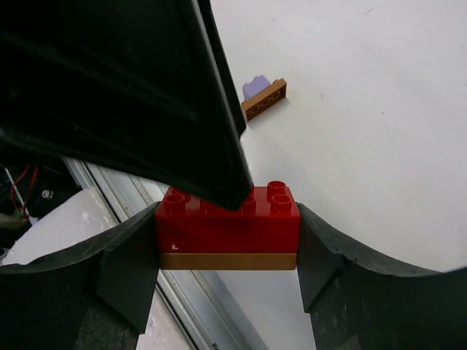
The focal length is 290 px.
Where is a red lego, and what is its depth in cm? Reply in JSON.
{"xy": [192, 225], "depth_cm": 12.7}
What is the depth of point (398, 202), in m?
0.323
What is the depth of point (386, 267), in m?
0.069
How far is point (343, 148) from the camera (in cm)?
34.9
